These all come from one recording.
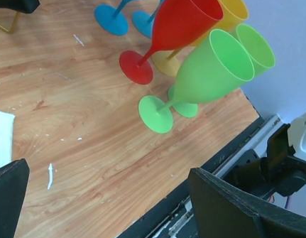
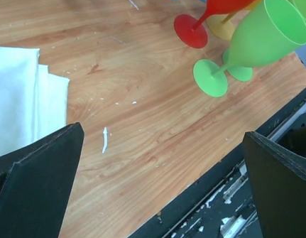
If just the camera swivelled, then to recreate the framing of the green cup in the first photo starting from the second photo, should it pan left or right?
right
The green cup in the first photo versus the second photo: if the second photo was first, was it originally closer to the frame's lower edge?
no
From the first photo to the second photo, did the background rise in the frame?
yes
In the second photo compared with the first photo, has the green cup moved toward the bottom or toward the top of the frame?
toward the top
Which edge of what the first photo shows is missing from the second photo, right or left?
right
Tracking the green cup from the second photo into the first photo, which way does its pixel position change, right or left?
left
